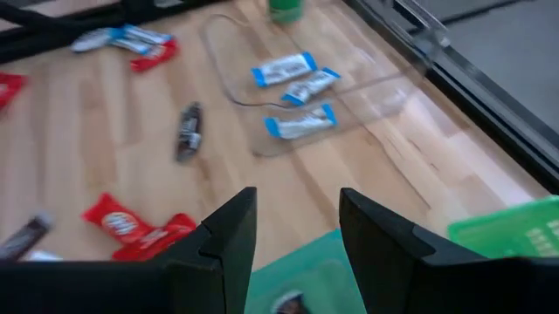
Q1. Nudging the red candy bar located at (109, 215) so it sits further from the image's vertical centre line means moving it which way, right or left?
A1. left

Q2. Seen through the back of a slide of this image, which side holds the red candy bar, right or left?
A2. right

